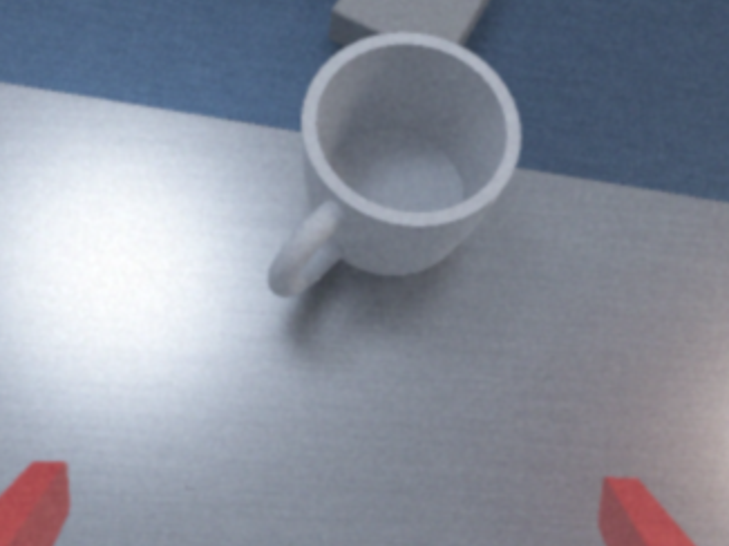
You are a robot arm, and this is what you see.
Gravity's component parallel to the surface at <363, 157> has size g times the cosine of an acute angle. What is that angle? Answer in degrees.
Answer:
90
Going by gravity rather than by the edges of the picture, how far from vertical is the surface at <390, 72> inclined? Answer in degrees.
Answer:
3
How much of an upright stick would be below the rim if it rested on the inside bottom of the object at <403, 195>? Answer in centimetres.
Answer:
5.1
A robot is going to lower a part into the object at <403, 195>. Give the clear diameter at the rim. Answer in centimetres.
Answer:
6.5
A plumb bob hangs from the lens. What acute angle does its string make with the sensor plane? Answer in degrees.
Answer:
68
